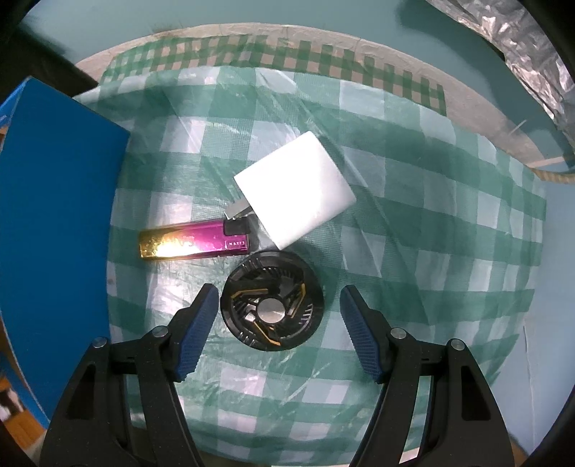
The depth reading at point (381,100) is 13.1 cm.
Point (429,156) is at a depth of 13.2 cm.
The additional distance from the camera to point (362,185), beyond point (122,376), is 7.9 cm.
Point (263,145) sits 13.6 cm from the camera.
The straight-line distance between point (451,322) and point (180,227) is 22.5 cm.
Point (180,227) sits 13.1 cm from the camera.
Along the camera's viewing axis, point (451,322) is 13.5 cm out.
